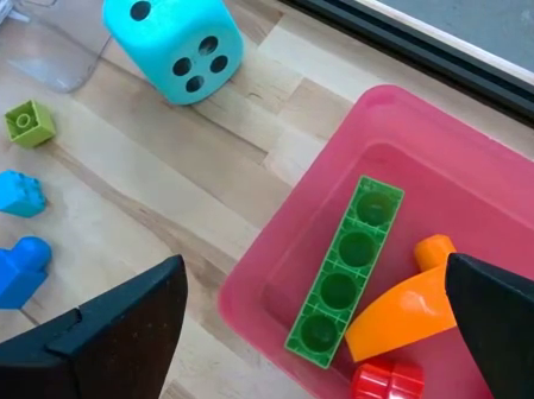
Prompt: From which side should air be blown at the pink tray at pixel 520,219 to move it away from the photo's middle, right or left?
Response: left

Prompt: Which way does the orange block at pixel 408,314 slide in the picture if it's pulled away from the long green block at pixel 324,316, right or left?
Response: right

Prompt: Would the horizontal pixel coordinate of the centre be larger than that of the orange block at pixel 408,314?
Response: no

